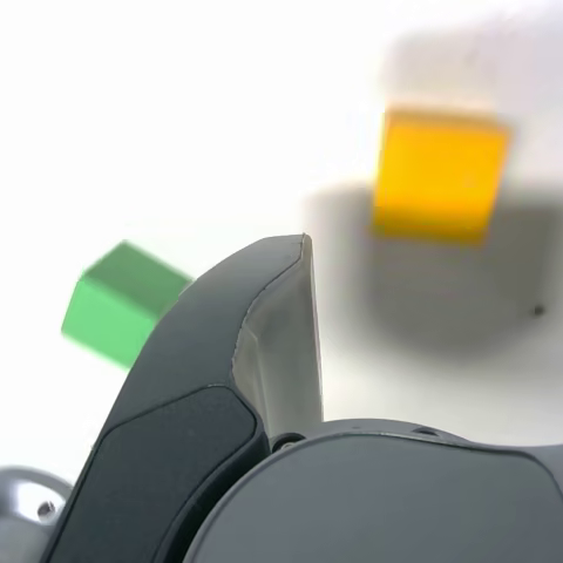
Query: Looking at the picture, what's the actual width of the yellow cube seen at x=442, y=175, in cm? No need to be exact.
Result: ~4 cm
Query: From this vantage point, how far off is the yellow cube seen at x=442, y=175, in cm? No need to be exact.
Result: ~16 cm
